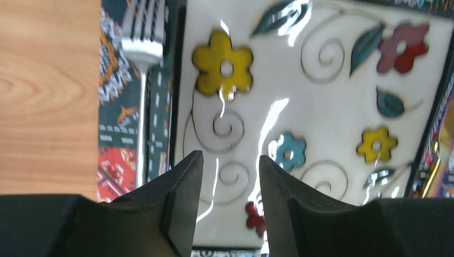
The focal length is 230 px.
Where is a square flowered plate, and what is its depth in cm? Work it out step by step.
Pixel: (312, 84)
Edge pixels: (177, 121), (426, 128)
Span in pixels = sqrt((426 - 177)**2 + (128 - 121)**2) = 249 px
True span ~ 20.8 cm
Distance from the camera = focal length * true span / span in pixels = 230 * 20.8 / 249 = 19.2 cm
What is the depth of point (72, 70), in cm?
16.8
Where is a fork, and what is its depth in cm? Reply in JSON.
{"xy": [142, 36], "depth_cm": 15.3}
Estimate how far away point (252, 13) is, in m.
0.160
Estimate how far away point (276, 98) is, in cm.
18.2
